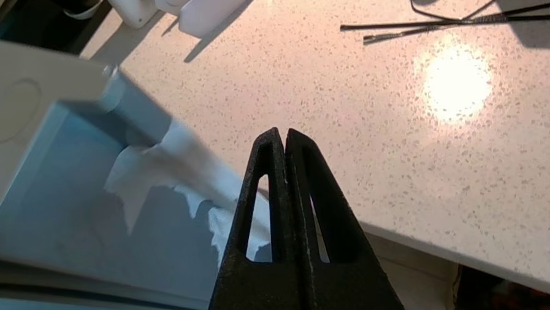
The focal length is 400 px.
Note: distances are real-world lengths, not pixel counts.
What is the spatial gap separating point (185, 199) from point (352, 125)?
298 millimetres

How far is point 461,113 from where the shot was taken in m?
0.393

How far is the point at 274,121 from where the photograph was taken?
468 mm

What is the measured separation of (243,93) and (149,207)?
379 mm

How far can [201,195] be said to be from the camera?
0.538 ft

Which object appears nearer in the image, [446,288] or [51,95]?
[51,95]

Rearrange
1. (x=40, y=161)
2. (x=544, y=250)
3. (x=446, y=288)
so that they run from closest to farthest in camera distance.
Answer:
(x=40, y=161), (x=544, y=250), (x=446, y=288)

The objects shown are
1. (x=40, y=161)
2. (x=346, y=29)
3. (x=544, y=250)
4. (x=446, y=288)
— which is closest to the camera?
(x=40, y=161)

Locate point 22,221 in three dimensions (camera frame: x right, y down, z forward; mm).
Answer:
(-65, 17, 97)

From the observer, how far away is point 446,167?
376 mm

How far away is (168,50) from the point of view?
59.9cm

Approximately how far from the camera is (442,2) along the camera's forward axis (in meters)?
0.454

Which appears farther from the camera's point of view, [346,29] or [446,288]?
[446,288]

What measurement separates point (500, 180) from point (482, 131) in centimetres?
5.0

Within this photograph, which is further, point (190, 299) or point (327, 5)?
point (327, 5)

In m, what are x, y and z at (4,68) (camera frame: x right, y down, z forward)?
(-0.080, -0.026, 0.112)

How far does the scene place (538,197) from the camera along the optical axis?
0.343 meters

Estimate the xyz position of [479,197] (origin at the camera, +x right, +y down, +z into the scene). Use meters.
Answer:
(0.179, 0.037, 0.357)

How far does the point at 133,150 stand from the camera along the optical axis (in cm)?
12.2

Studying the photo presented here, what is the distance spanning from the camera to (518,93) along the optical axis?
38.4cm

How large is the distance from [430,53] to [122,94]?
0.402 meters

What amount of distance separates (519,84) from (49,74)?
0.409 meters

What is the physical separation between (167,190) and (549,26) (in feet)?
1.387
